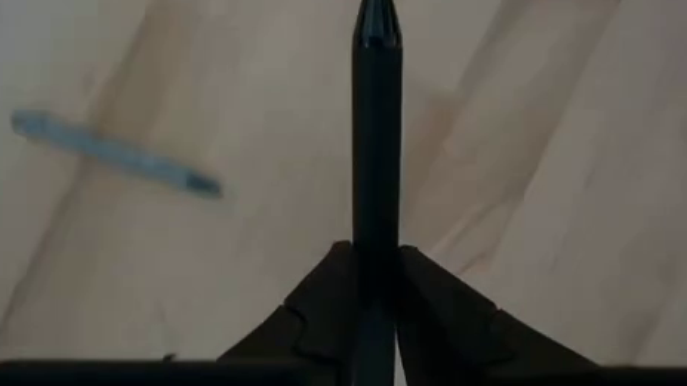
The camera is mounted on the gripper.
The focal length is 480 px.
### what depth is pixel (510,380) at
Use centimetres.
It's roughly 5 cm from the lens.

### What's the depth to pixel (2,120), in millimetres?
196 mm, roughly.

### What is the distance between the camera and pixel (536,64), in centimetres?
Estimated at 22 cm.

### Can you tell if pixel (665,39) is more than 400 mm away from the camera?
No.

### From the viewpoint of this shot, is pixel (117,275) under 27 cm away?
Yes.

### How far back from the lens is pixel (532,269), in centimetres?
Its depth is about 23 cm.

